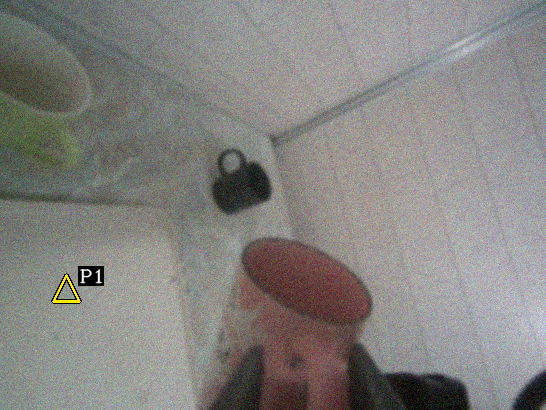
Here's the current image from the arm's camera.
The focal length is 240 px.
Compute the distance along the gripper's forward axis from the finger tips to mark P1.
153 mm
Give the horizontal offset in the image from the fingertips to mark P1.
left 268 mm
